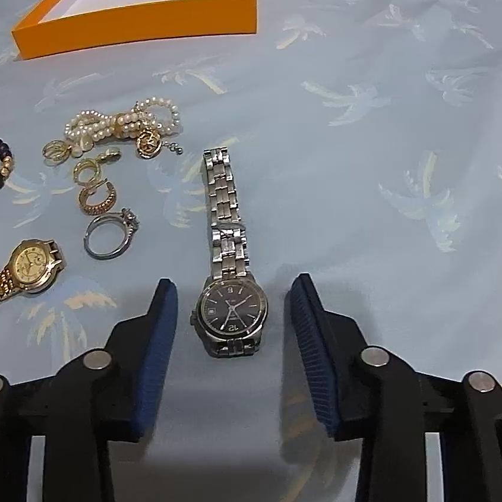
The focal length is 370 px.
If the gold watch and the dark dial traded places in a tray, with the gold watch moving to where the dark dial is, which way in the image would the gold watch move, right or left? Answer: right
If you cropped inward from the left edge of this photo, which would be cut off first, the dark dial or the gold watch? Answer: the gold watch
